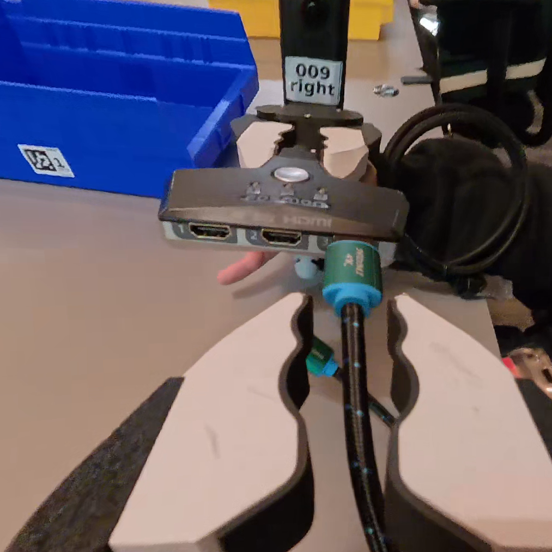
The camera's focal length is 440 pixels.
What's the z-distance of the blue bin at (56, 98) from the camera?
[a] 21cm [b] 41cm
=> b
Compare the black HDMI switch at (283, 200) with pixel (156, 301): which one is closer to the camera?
[a] the black HDMI switch at (283, 200) [b] pixel (156, 301)
=> a
Check whether the distance from the camera to the grey table at (0, 352) exceeds 20cm.
[a] No [b] Yes
=> b
what is distance of pixel (168, 459) to the camera
[a] 3cm [b] 8cm
=> b
distance camera pixel (400, 178)
[a] 36cm [b] 133cm [c] 56cm [d] 86cm
=> a
